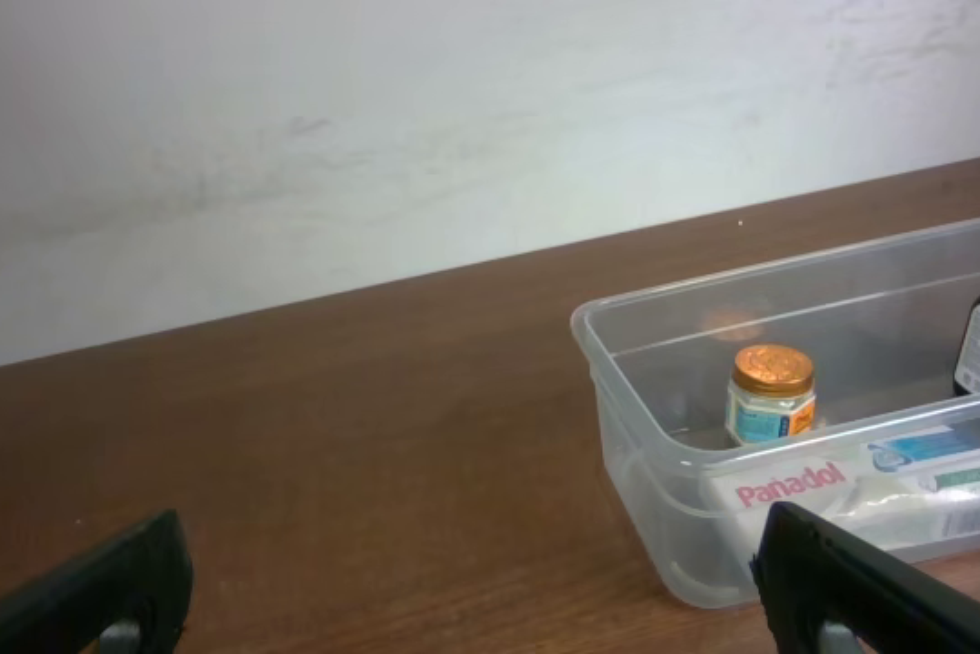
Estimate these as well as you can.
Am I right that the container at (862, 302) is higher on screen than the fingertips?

yes

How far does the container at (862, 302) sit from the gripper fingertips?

0.328 m

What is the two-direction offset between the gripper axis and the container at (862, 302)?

right: 0.219 m, down: 0.062 m

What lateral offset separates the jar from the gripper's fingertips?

right: 0.155 m

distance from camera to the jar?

0.308 m

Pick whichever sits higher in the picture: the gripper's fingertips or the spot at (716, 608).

the gripper's fingertips

